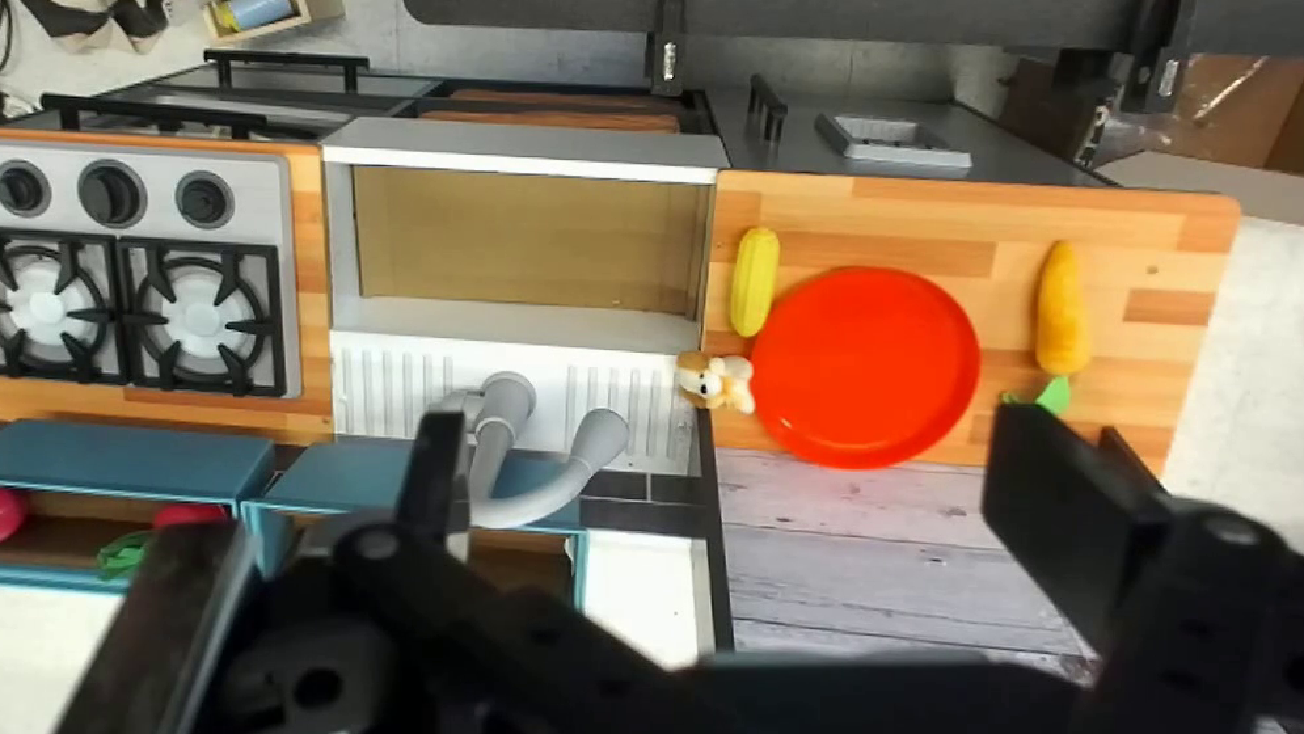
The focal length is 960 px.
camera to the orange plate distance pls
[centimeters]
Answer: around 78.9 cm
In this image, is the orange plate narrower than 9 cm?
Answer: no
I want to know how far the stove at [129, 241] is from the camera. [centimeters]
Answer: around 85.4 cm
